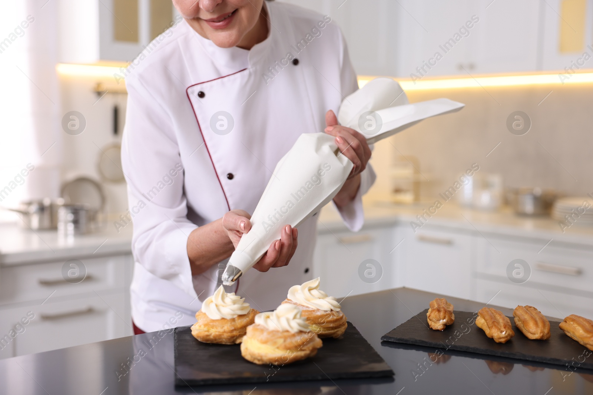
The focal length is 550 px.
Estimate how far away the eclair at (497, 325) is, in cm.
84.7
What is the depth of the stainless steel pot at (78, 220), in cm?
199.9
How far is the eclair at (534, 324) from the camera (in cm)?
85.0
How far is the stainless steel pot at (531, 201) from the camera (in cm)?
249.2
